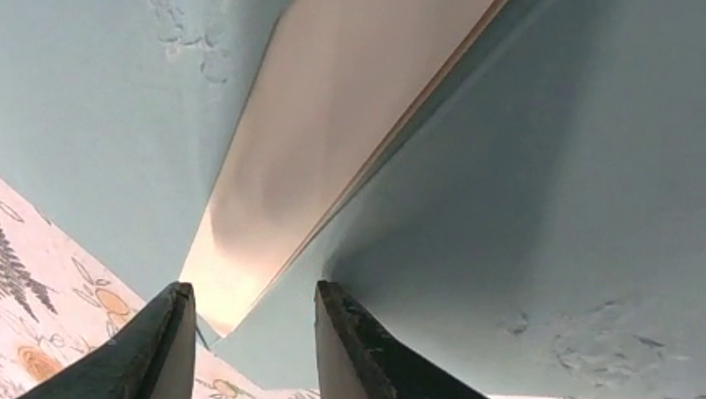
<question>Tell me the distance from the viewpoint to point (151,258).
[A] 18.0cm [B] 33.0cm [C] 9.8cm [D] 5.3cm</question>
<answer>A</answer>
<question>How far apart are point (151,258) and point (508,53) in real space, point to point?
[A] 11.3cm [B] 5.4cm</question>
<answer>A</answer>
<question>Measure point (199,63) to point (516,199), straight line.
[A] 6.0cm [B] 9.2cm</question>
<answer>A</answer>
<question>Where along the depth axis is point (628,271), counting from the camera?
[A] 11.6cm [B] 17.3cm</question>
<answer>A</answer>
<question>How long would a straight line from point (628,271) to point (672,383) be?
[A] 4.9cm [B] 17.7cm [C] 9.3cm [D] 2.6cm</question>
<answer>D</answer>
